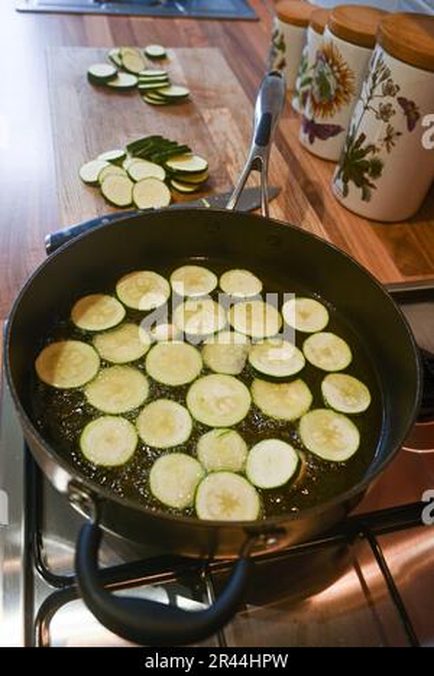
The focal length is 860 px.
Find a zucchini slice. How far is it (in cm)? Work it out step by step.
Location: (67, 364)
Edge pixels: (35, 367), (99, 361)
Size in pixels = sqrt((99 - 35)**2 + (367 - 361)**2) = 64 px
Real size ~ 5.1 cm
Distance = focal length * real size / size in pixels = 860 * 5.1 / 64 = 68.5 cm
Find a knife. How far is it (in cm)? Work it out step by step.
Location: (201, 202)
Edge pixels: (45, 237), (279, 188)
Size in pixels = sqrt((279 - 45)**2 + (237 - 188)**2) = 239 px
Real size ~ 23.6 cm
Distance = focal length * real size / size in pixels = 860 * 23.6 / 239 = 84.9 cm
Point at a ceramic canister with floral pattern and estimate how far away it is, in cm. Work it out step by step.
Location: (339, 78)
Edge pixels: (317, 153), (358, 6)
Size in pixels = sqrt((358 - 317)**2 + (153 - 6)**2) = 153 px
Real size ~ 15.7 cm
Distance = focal length * real size / size in pixels = 860 * 15.7 / 153 = 88.2 cm
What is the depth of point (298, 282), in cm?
78.4
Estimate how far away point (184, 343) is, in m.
0.726
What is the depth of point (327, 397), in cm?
70.1
